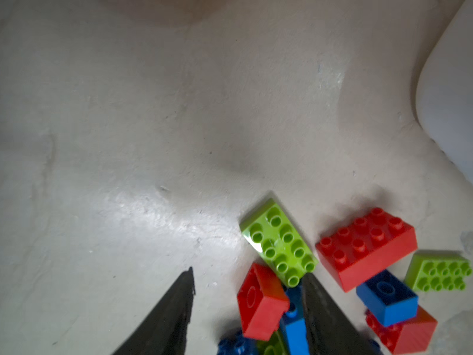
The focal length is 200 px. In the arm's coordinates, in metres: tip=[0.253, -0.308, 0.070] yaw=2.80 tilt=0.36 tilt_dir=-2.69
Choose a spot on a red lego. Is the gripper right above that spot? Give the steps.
Red lego: at (368, 245)
Where the gripper would land: (231, 229)
Gap right in the picture ≈ 0.098 m
Gap up in the picture ≈ -0.012 m
Picture right, in the arm's axes = (cos(yaw), sin(yaw)) = (cos(2.80), sin(2.80)) = (-0.942, 0.335)
Picture up, in the arm's axes = (-sin(yaw), cos(yaw)) = (-0.335, -0.942)
Move = gap right × picture right + gap up × picture up = 0.098 × (-0.942, 0.335) + (-0.012) × (-0.335, -0.942) = (-0.088, 0.044) m
Goal = tip + move = (0.253, -0.308) + (-0.088, 0.044) = (0.165, -0.264) m
Distance to move = √((-0.088)² + 0.044²) = 0.098 m
Lined up (within 0.02 m)? 0.098 ≥ 0.02, so no
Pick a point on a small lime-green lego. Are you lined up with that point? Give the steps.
Small lime-green lego: at (269, 232)
Where the gripper would land: (231, 229)
Gap right in the picture ≈ 0.026 m
Gap up in the picture ≈ 0.000 m
Picture right, in the arm's axes = (cos(yaw), sin(yaw)) = (cos(2.80), sin(2.80)) = (-0.942, 0.335)
Picture up, in the arm's axes = (-sin(yaw), cos(yaw)) = (-0.335, -0.942)
Move = gap right × picture right + gap up × picture up = 0.026 × (-0.942, 0.335) + 0.000 × (-0.335, -0.942) = (-0.024, 0.009) m
Goal = tip + move = (0.253, -0.308) + (-0.024, 0.009) = (0.229, -0.299) m
Distance to move = √((-0.024)² + 0.009²) = 0.026 m
Lined up (within 0.02 m)? 0.026 ≥ 0.02, so no
